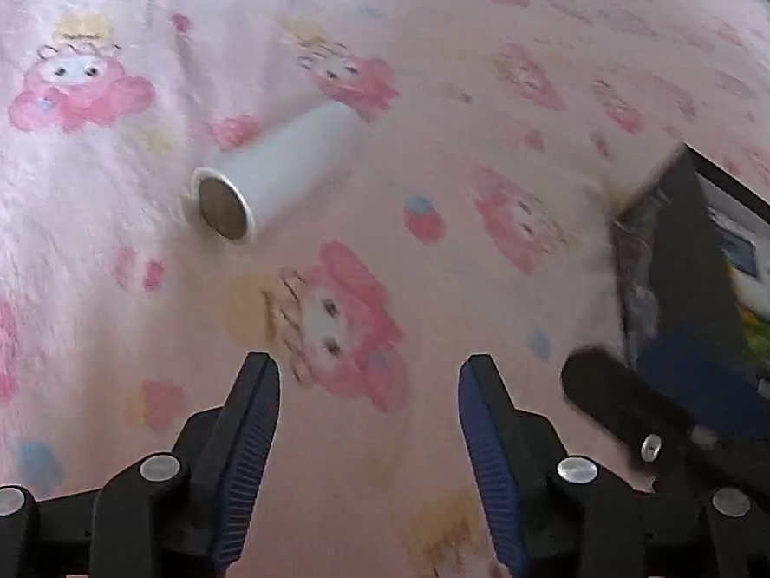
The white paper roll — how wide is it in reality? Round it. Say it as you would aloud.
Four centimetres.
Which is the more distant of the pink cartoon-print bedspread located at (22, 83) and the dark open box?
The dark open box.
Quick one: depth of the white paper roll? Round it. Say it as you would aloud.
Twenty-six centimetres.
